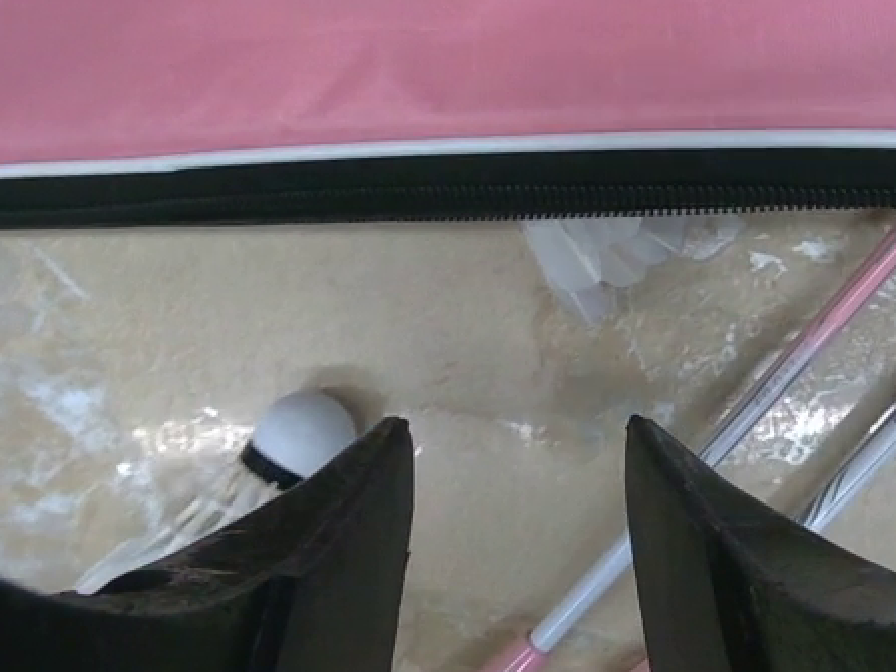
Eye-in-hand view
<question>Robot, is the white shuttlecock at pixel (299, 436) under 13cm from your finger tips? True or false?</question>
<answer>true</answer>
